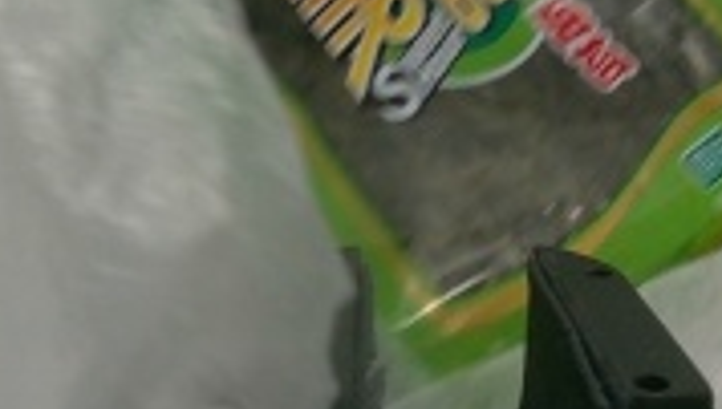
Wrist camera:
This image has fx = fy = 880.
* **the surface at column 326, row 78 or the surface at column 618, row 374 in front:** the surface at column 618, row 374
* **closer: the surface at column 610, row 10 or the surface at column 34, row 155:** the surface at column 34, row 155
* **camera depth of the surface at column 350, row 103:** 14.1 centimetres
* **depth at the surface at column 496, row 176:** 14.1 centimetres
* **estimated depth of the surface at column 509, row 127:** 14.5 centimetres
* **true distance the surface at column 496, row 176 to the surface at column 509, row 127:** 0.9 centimetres
